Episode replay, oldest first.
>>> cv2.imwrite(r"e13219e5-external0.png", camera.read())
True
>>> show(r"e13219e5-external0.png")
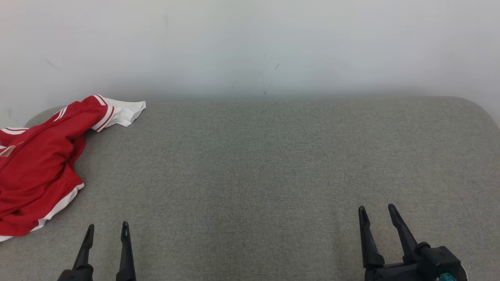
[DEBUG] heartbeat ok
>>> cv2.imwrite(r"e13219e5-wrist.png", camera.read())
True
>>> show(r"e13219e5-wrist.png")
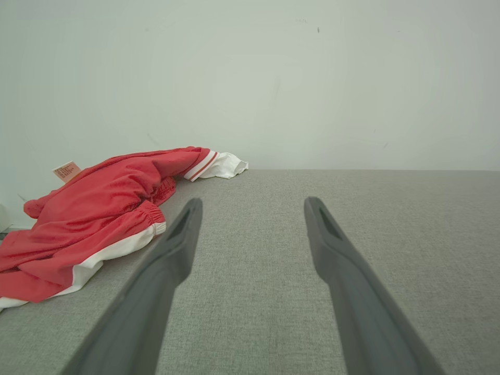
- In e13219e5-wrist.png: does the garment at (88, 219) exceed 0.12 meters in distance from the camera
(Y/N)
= Y
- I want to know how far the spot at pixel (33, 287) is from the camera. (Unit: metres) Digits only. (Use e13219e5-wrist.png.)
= 0.239
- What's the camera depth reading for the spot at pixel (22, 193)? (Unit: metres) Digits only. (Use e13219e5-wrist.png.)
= 0.764
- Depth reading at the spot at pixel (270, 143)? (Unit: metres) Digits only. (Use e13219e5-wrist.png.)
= 0.641
